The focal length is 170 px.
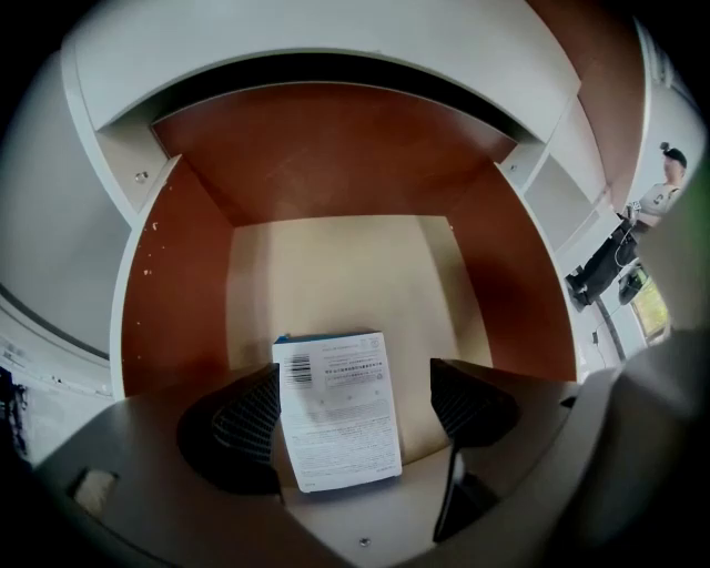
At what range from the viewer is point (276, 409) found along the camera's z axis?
2.71 inches

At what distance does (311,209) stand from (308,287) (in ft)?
0.30

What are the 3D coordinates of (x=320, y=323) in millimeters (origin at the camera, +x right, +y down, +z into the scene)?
(-37, 41, 161)

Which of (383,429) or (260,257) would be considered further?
(260,257)

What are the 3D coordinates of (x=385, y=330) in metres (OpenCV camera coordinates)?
(0.029, 0.050, 0.169)

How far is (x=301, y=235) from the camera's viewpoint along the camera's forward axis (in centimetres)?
18.8

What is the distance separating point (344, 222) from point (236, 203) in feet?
0.41

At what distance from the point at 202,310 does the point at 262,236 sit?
0.10 meters

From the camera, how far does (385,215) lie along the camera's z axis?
0.707ft

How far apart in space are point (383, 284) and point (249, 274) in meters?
0.15

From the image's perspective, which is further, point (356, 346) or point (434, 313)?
point (434, 313)

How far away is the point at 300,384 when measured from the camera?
0.13m

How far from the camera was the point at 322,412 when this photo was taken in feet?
0.40

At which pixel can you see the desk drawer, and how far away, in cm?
(332, 277), 17.9 cm

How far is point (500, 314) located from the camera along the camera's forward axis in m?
0.15

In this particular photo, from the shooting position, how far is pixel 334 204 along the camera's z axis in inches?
7.09

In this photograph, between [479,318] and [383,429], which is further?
[479,318]

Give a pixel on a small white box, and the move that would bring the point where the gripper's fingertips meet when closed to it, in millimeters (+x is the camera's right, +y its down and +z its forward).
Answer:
(340,411), offset (-23, 58, 14)

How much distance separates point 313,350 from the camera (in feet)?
0.46
